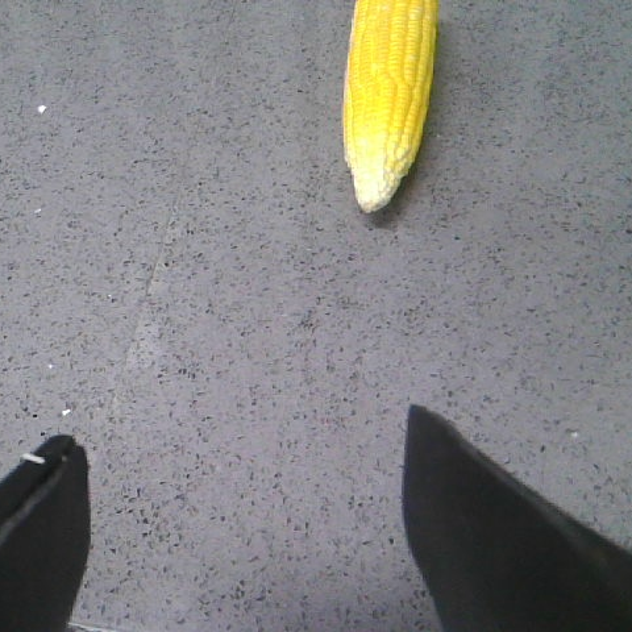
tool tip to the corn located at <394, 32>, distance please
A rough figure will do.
approximately 32cm
